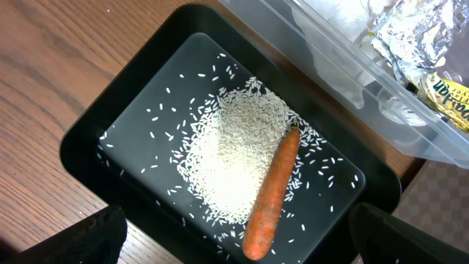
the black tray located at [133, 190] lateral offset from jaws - 10 cm to the left
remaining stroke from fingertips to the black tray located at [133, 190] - 12 cm
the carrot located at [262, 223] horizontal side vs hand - right
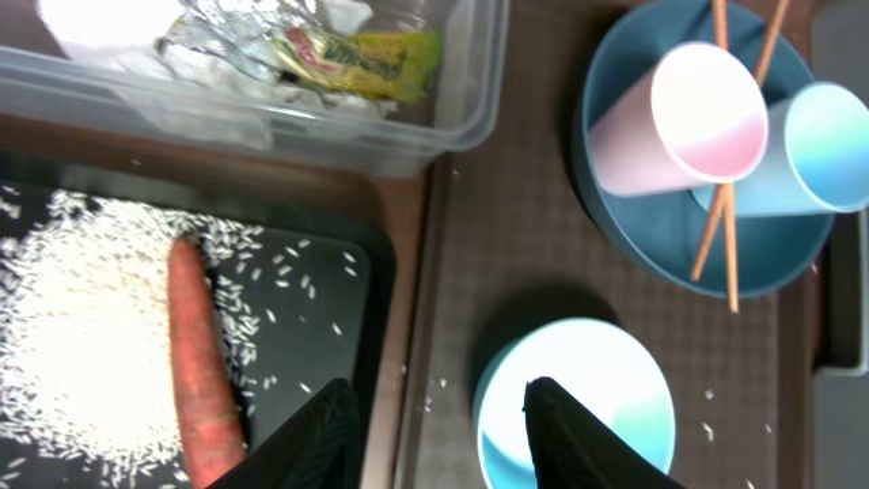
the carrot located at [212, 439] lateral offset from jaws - 11 cm to the left
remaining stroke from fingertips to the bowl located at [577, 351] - 15 cm
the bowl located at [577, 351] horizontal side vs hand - right
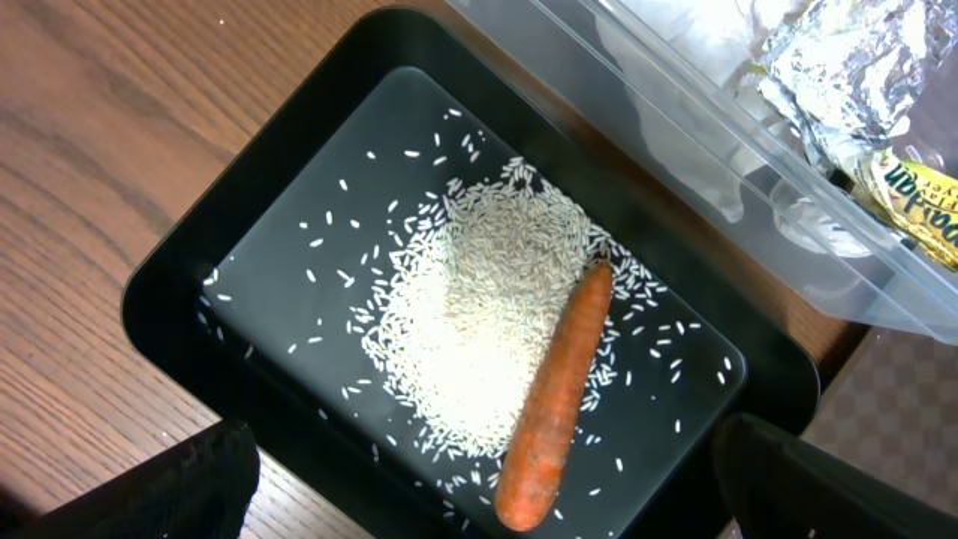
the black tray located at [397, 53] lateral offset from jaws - 4 cm to the left
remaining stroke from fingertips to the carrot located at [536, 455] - 9 cm
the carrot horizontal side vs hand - right
